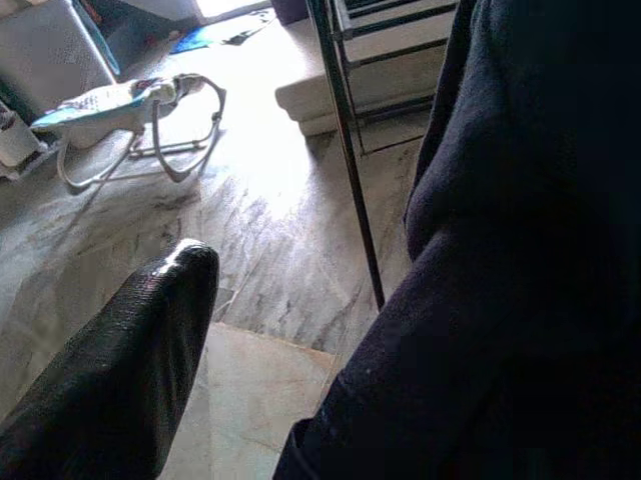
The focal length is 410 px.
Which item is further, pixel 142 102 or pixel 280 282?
pixel 142 102

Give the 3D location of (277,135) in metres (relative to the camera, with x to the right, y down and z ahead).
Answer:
(-0.153, -0.343, 1.276)

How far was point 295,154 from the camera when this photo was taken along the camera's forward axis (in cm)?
118.4

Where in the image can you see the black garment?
(521, 251)

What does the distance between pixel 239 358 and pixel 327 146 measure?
0.66 metres

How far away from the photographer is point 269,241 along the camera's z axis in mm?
974

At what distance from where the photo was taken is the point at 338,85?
1.996 feet

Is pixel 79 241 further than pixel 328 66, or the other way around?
pixel 79 241

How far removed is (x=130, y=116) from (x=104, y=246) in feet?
1.20

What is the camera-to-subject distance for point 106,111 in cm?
104.0

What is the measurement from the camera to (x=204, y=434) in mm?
710

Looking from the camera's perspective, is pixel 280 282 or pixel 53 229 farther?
pixel 53 229

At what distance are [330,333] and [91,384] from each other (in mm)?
743

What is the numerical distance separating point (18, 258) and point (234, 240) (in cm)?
71.0

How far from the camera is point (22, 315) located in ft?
3.32

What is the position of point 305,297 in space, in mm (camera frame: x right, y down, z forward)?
(-42, 114, 847)

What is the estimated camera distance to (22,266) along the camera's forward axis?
114.9cm

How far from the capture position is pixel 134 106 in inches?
41.89
